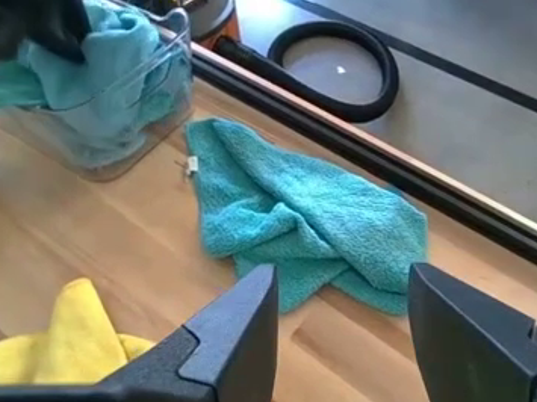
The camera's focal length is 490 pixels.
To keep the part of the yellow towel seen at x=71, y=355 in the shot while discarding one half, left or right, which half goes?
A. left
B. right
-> B. right
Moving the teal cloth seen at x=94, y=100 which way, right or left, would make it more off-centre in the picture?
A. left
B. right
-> A. left
